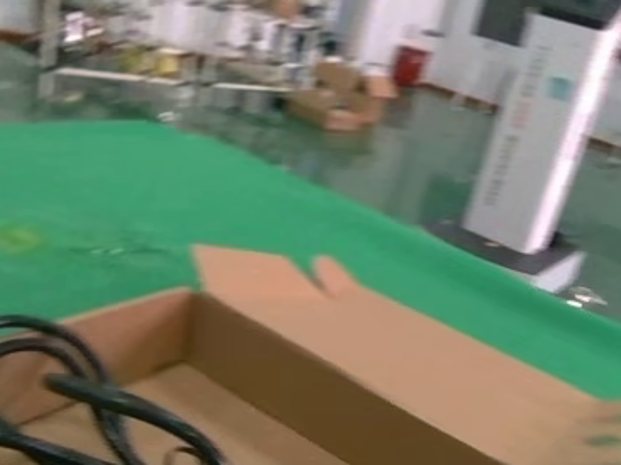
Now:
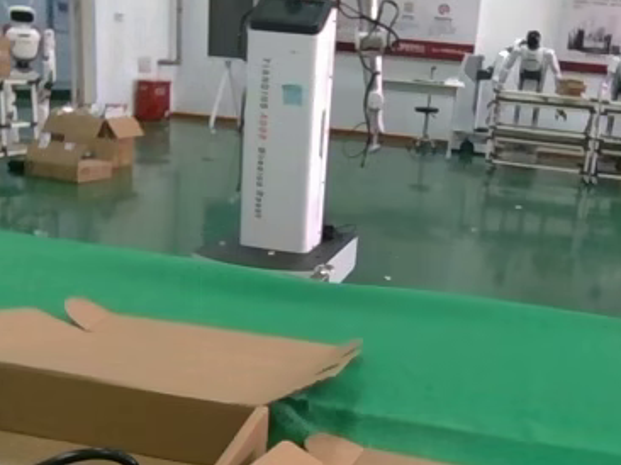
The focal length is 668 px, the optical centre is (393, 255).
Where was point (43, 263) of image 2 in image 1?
[297, 208]
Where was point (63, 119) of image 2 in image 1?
[328, 68]
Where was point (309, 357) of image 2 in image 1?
[569, 408]
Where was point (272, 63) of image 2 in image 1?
[550, 52]
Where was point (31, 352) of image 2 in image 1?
[277, 310]
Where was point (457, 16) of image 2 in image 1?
out of view
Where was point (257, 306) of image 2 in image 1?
[507, 319]
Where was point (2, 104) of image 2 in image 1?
[281, 43]
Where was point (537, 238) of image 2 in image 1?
out of view
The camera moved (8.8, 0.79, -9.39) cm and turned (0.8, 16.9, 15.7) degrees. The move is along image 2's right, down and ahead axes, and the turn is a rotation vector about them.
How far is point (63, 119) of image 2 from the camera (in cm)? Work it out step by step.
Same point in image 1: (328, 68)
Lens distortion: small
Corrected for the turn = (328, 68) rotated by (-0.8, -16.9, -15.7) degrees = (67, 117)
Shift in x = 67 - 63 = 4 px, too small to triangulate
Depth ≈ 483.7 cm
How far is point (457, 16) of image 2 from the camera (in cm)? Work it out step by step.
Same point in image 1: out of view, so can't triangulate
Depth ≈ 637.5 cm
